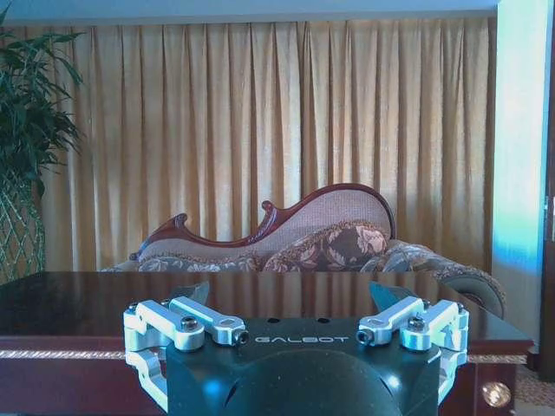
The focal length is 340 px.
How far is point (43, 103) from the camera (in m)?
2.153
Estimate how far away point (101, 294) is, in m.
0.821
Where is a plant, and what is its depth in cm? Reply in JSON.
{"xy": [35, 130], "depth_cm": 203.7}
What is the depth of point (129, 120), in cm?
273.0
